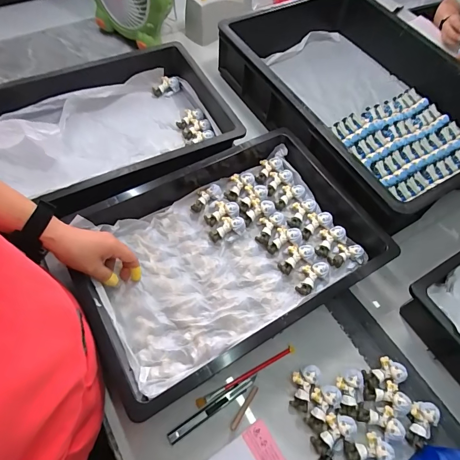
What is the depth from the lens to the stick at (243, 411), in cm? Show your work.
Edges: (256, 385), (231, 431)
Actual size across the line of sight ≈ 7.2 cm
Size in the image = √((256 - 231)² + (431 - 385)²) = 52 px
Focal length ≈ 340 px
Distance = focal length × actual size / size in the image = 340 × 7.2 / 52 = 47.1 cm
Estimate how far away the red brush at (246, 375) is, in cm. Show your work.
Edges: (196, 405), (294, 348)
Actual size across the line of sight ≈ 16.4 cm
Size in the image = √((294 - 196)² + (405 - 348)²) = 113 px
Distance = focal length × actual size / size in the image = 340 × 16.4 / 113 = 49.3 cm
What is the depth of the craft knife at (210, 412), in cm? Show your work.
Edges: (168, 440), (256, 376)
Actual size across the line of sight ≈ 15.1 cm
Size in the image = √((256 - 168)² + (440 - 376)²) = 109 px
Distance = focal length × actual size / size in the image = 340 × 15.1 / 109 = 47.1 cm
